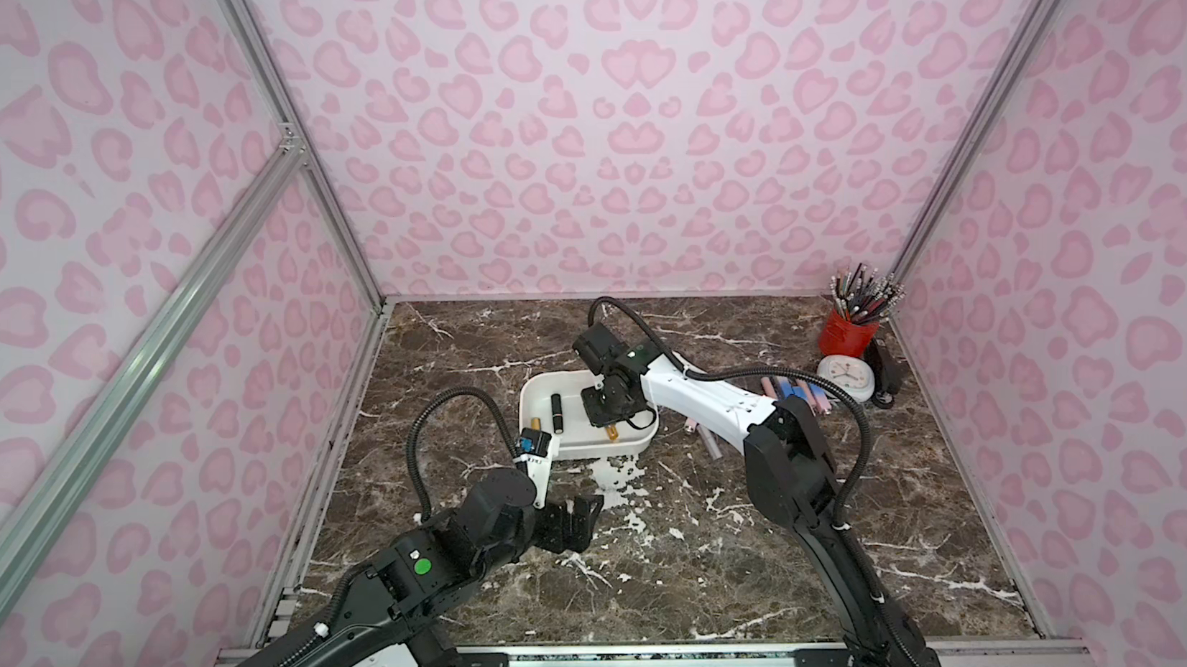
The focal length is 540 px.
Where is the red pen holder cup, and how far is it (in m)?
(838, 336), 1.061 m
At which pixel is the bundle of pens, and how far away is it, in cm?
(861, 296), 104.9 cm
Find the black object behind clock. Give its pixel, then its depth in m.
(888, 371), 1.042 m
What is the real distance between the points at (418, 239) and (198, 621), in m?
0.75
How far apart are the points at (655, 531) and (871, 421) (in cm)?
47.7
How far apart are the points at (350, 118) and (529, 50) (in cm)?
34.5
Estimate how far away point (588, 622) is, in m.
0.80
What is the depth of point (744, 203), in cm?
109.3
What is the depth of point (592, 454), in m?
0.96
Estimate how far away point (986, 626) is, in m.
0.80
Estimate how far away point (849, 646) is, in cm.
68.0
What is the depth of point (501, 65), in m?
0.90
